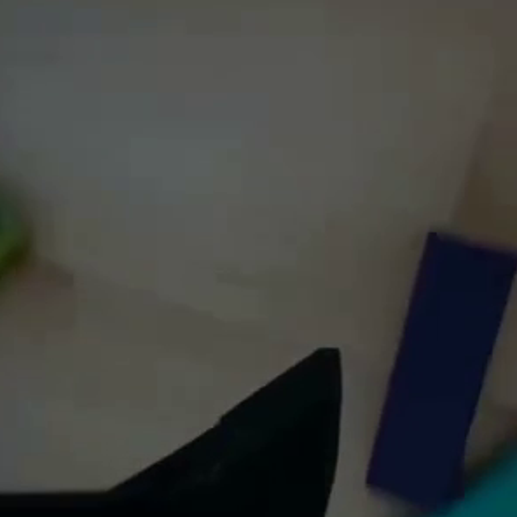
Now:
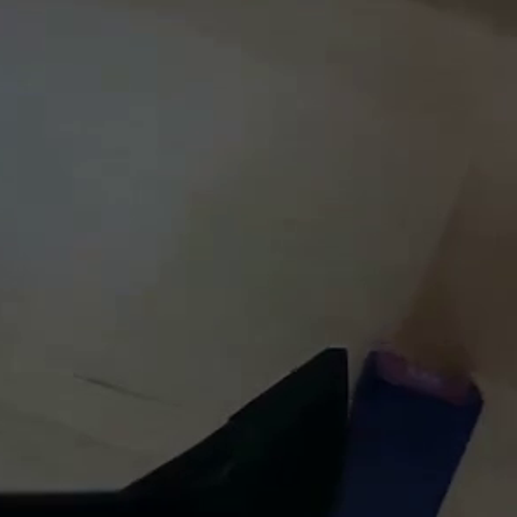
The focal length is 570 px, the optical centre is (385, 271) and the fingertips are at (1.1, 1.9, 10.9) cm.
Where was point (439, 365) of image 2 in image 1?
[485, 234]
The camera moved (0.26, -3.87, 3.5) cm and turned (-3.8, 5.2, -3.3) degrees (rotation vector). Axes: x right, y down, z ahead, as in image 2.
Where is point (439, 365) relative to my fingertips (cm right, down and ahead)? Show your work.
Same point in image 1: (485, 234)
Lens distortion: small
Without the rotation = (485, 234) rotated by (3.8, -5.2, 3.3) degrees = (436, 201)
Disparity in y = 201 - 365 = -164 px
Pixels from centre = 201 - 271 = -70 px
Depth = (focal length * move down - pixels from centre * move ahead) / disparity = (570 * (-3.87) - (-70) * 3.5) / (-164) = (-2205.9 - (-245)) / (-164) = -1960.9 / (-164) = 12.0 cm
Right of the camera = (x - centre x) * depth / focal length = (439 - 385) * 12.0 / 570 = 1.1 cm
Down from the camera = (y - centre y) * depth / focal length = (365 - 271) * 12.0 / 570 = 2.0 cm
From the fingertips = (right, down, depth) - fingertips = (1.1, 2.0, 12.0) - (1.1, 1.9, 10.9) = (0.0, 0.1, 1.1) cm
Between the fingers? maybe
